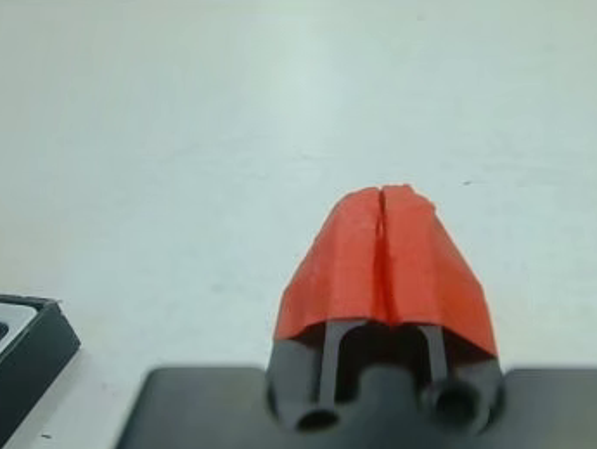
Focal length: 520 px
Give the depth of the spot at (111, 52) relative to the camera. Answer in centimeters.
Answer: It's about 47.9 cm away.
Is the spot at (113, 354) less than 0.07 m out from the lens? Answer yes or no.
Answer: no
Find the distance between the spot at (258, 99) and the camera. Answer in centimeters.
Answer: The camera is 35.5 cm from the spot at (258, 99).
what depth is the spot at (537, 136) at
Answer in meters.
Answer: I'd estimate 0.264 m.
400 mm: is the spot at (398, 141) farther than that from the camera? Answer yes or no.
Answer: no
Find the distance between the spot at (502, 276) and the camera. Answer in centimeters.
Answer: It's roughly 17.7 cm from the lens.
